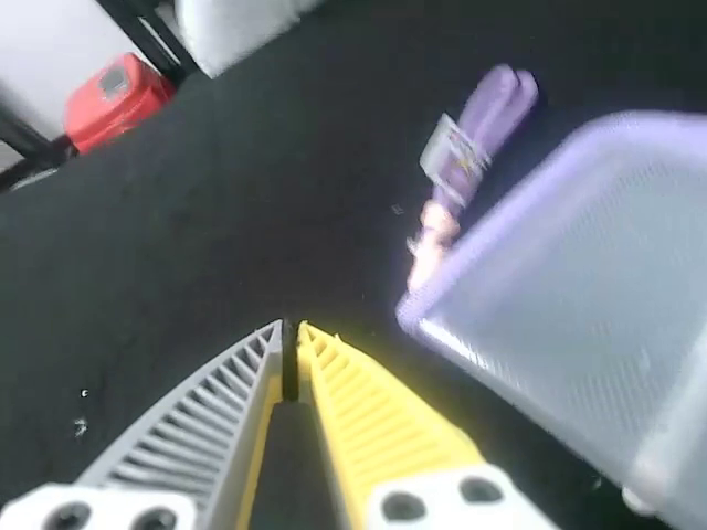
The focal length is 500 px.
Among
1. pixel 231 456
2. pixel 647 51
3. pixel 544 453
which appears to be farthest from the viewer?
pixel 647 51

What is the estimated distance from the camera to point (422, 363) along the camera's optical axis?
8.31 inches

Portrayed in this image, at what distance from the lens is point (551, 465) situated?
169 mm

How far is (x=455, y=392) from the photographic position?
19.7cm

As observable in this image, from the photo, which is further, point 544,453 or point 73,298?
point 73,298

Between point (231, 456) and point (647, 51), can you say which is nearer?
point (231, 456)

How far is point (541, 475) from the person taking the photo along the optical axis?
0.552ft

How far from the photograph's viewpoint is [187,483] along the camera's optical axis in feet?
0.25

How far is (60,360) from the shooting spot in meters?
0.33

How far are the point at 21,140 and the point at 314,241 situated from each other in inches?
72.51

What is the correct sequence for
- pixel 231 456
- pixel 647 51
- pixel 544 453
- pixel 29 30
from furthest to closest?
pixel 29 30 > pixel 647 51 > pixel 544 453 > pixel 231 456

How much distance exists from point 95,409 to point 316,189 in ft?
0.59

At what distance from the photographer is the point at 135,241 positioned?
371 millimetres

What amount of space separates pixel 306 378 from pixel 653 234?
0.16 m

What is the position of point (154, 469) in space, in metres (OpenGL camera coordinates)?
(-0.030, -0.034, -0.080)

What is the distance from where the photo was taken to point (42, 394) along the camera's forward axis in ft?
1.04

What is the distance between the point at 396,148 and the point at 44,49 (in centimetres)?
173.4

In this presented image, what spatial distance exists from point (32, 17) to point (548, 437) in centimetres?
188.1

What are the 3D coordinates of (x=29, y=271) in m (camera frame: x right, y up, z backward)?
(-0.259, -0.011, -0.418)

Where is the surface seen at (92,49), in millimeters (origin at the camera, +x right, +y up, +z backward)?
(-797, 669, -1613)

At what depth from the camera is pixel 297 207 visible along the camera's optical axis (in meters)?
0.31

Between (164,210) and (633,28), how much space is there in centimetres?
32.2

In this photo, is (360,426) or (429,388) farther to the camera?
(429,388)
